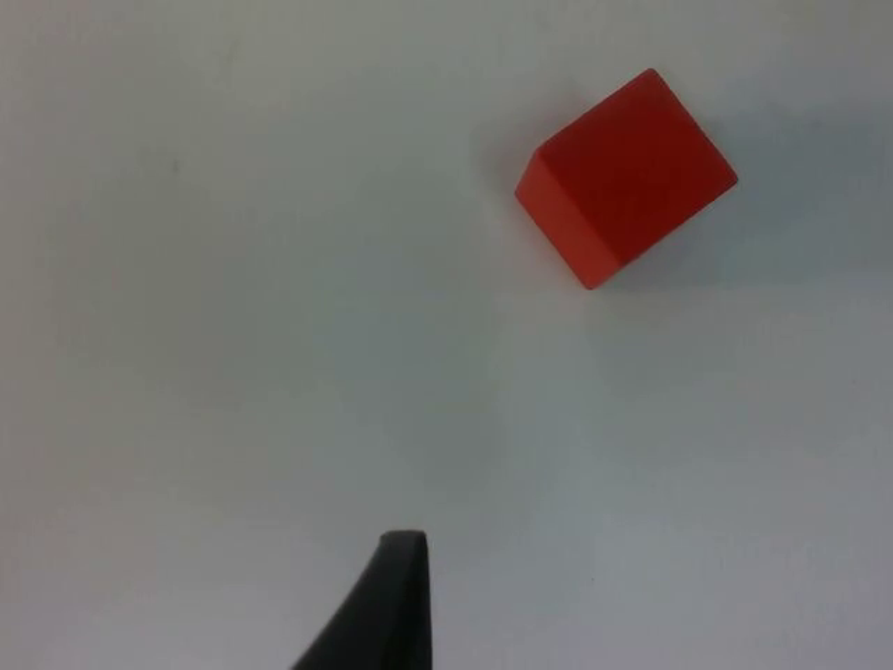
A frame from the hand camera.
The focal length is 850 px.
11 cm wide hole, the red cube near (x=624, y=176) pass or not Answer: Yes.
